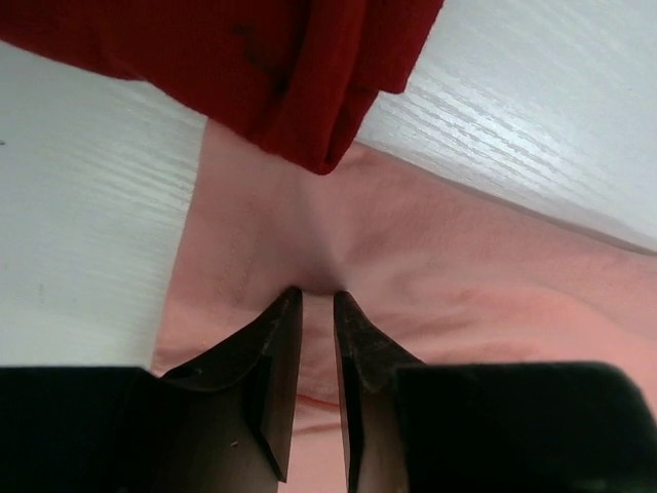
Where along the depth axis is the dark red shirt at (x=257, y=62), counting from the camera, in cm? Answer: 9.3
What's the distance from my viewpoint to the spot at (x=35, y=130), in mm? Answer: 119
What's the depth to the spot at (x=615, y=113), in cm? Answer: 12.8
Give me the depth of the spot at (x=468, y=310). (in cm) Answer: 16.2
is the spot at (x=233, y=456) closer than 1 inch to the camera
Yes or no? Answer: No.
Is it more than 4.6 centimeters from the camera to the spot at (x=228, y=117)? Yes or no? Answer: Yes.
